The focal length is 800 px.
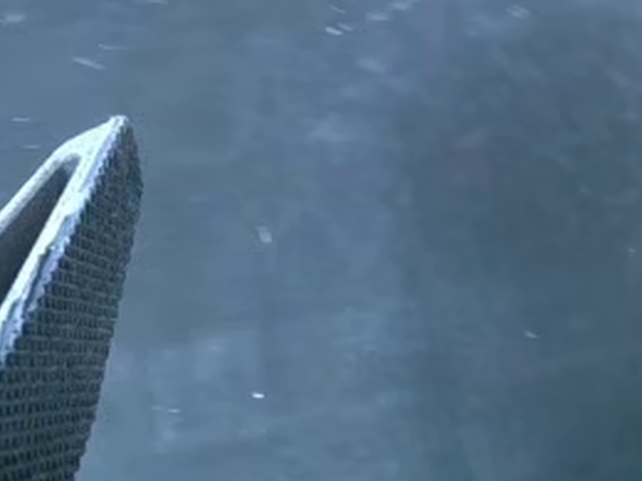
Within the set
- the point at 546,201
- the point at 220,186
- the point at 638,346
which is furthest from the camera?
the point at 220,186

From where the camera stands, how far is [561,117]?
38.2 centimetres

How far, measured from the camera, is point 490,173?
0.380 meters

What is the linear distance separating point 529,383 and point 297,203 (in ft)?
0.447

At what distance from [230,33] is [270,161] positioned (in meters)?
0.080

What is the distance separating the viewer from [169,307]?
38.6 centimetres

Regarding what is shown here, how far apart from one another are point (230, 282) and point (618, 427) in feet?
0.606

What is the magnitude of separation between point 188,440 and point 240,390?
3.1 cm

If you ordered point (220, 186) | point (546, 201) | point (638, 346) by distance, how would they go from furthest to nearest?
point (220, 186) → point (546, 201) → point (638, 346)

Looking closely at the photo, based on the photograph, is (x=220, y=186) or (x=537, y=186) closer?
(x=537, y=186)

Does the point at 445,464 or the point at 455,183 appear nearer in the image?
the point at 445,464

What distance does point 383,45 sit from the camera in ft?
1.341

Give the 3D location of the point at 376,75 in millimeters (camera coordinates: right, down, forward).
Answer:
(29, -85, 404)

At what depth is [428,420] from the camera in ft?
1.162

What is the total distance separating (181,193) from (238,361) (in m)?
0.089

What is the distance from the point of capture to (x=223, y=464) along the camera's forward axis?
363 millimetres

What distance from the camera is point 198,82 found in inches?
16.46

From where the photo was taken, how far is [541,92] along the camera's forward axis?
38.8 centimetres

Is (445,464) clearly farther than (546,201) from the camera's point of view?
No

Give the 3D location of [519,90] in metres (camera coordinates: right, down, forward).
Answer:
(0.100, -0.076, 0.390)

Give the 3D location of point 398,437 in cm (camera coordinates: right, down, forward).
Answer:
(3.4, 8.5, 35.4)

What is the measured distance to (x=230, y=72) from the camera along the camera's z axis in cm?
41.7

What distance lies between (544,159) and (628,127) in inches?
1.75
